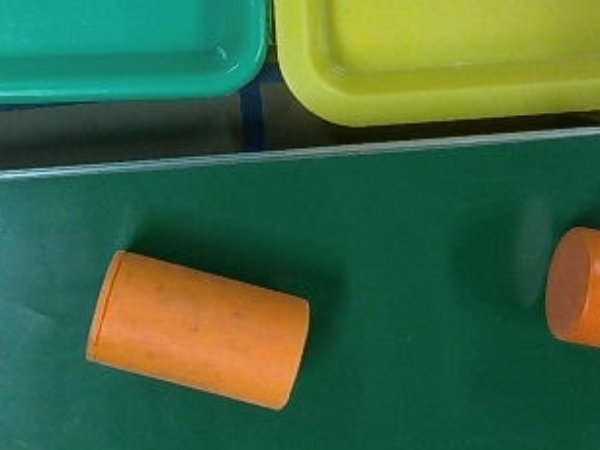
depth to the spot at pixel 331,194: 37.9cm
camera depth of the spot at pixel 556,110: 41.5cm
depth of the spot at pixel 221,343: 35.9cm
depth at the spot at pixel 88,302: 38.3cm
